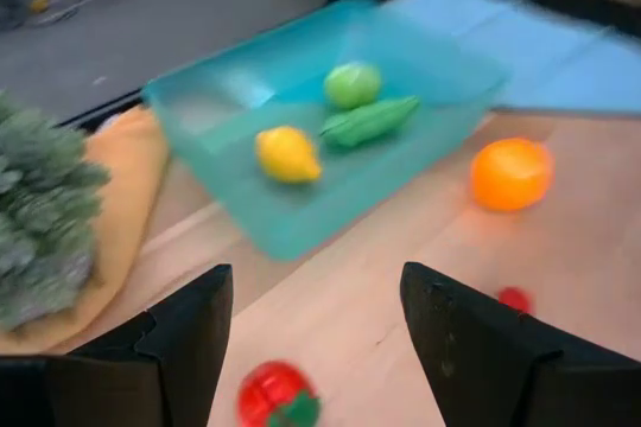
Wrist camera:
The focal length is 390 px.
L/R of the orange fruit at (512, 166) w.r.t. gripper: right
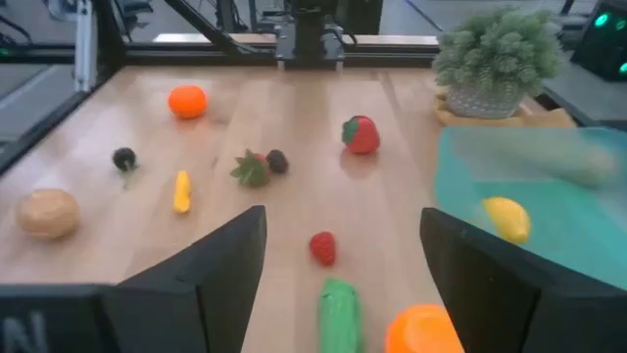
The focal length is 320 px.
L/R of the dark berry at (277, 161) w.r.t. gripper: left
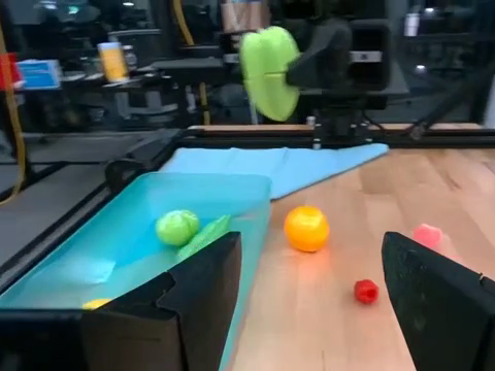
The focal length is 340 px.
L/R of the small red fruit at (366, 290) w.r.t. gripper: right
